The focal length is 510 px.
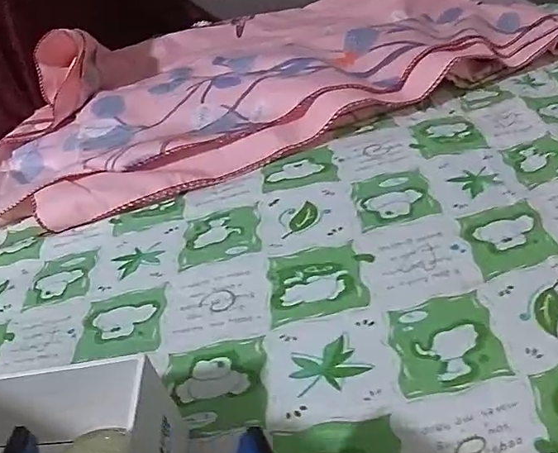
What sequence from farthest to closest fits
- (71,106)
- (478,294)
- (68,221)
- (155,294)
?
(71,106), (68,221), (155,294), (478,294)

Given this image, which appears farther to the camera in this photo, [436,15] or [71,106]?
[436,15]

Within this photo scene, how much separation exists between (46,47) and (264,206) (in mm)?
326

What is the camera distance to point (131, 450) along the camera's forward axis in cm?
12.3

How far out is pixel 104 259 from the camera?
0.903 feet

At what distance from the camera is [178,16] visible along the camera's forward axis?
2.057ft

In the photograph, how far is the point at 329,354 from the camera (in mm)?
191

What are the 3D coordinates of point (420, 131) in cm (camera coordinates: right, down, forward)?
(9.1, -6.2, 31.2)

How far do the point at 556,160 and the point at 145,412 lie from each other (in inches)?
9.99

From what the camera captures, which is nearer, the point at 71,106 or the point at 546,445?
the point at 546,445

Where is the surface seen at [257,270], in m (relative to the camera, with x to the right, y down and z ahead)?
(-0.010, 0.021, 0.239)

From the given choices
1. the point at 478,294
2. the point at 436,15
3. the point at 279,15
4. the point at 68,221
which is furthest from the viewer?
the point at 279,15

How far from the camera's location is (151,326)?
224mm

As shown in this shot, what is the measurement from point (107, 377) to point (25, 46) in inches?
16.44

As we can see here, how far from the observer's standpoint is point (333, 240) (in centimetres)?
24.5

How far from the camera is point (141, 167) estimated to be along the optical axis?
315 millimetres

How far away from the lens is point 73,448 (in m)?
0.157

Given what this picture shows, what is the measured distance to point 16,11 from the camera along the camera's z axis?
1.382 feet

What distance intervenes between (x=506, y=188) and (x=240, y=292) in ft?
0.496

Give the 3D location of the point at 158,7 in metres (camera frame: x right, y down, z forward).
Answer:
(-0.139, -0.293, 0.614)

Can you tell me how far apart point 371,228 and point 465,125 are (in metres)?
0.120

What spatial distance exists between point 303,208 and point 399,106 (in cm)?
12.6
